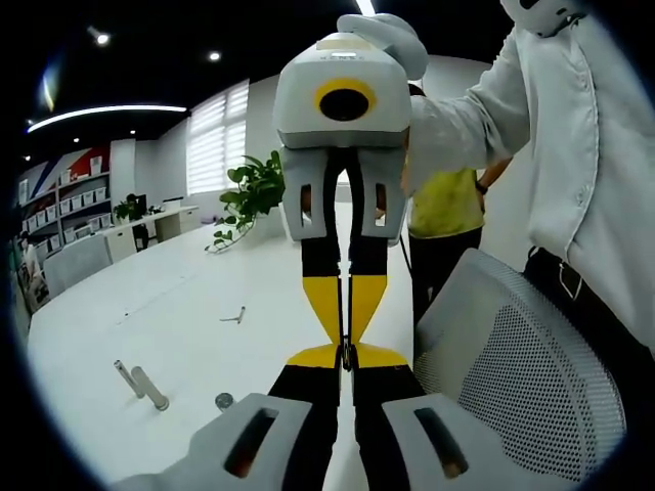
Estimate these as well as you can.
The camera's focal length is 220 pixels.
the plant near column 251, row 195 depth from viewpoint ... 75.4 cm.
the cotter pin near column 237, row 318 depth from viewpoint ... 34.9 cm.
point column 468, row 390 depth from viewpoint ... 17.3 cm.
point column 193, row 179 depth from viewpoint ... 314.0 cm.
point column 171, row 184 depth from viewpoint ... 329.7 cm.
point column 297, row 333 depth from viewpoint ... 32.2 cm.
